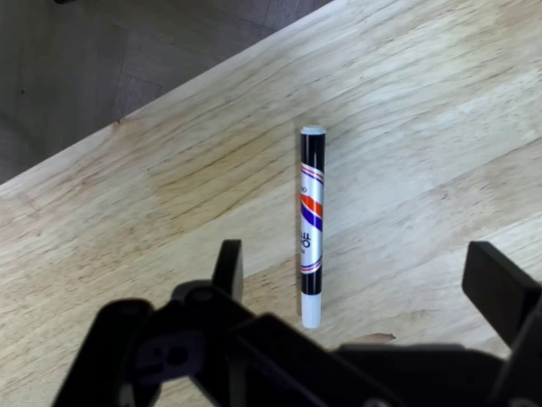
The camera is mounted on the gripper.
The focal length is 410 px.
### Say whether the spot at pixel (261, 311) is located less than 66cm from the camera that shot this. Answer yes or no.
yes

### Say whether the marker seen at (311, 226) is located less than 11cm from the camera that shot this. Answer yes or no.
no

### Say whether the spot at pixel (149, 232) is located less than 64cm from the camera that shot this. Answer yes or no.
yes

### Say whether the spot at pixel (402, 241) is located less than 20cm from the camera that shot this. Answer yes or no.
no

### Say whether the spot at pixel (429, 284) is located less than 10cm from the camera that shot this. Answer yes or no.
no

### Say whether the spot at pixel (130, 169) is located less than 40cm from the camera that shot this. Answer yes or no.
yes

